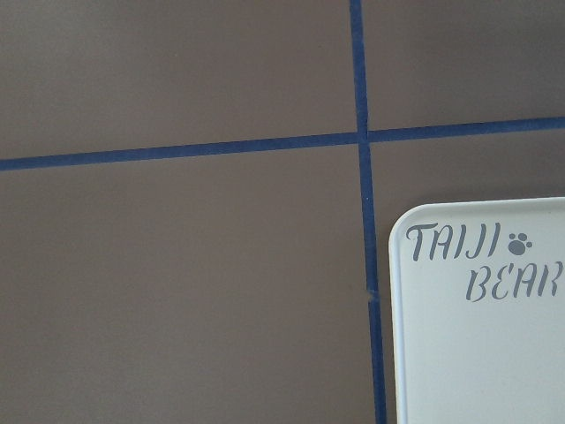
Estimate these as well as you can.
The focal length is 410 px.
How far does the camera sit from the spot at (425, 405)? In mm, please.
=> 354 mm
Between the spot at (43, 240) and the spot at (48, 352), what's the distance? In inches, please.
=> 4.0 in
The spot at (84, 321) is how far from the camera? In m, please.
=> 0.370 m
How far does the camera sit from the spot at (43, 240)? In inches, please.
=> 14.5 in
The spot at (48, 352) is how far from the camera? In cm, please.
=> 37.2 cm
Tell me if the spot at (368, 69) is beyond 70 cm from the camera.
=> no
